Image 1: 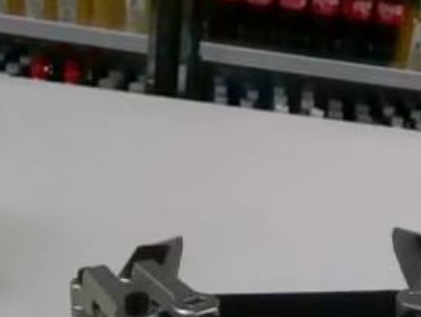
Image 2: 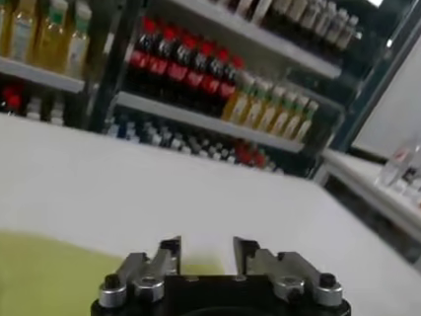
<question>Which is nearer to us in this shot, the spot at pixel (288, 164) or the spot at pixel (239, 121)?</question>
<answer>spot at pixel (239, 121)</answer>
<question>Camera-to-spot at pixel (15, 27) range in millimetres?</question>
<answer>845</answer>
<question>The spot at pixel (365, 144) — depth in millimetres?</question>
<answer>2733</answer>
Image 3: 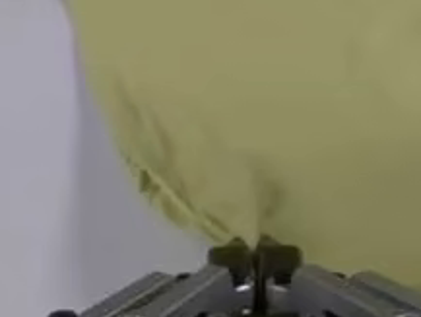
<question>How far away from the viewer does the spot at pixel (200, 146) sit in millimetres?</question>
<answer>365</answer>
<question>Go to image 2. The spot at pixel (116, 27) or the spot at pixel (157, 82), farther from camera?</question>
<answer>spot at pixel (157, 82)</answer>
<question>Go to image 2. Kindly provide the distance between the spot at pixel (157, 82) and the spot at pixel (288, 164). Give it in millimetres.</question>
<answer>774</answer>
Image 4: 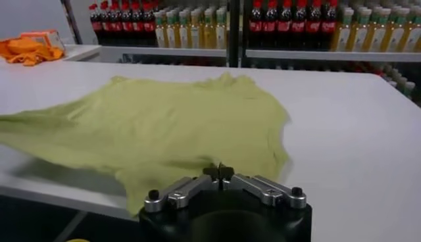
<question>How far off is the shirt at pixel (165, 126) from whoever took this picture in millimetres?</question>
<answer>456</answer>
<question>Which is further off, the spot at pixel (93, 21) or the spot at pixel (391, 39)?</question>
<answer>spot at pixel (93, 21)</answer>
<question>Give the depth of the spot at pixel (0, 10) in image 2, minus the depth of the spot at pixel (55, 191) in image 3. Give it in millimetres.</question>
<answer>465</answer>
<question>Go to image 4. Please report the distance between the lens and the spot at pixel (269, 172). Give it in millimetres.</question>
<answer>341</answer>
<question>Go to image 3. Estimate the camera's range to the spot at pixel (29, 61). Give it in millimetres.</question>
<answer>443</answer>
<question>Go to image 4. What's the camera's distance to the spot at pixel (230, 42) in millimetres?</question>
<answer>1105</answer>
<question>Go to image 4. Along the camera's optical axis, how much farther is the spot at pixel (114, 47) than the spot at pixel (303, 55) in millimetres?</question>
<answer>210</answer>
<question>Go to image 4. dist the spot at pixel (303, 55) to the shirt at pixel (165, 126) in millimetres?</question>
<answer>954</answer>
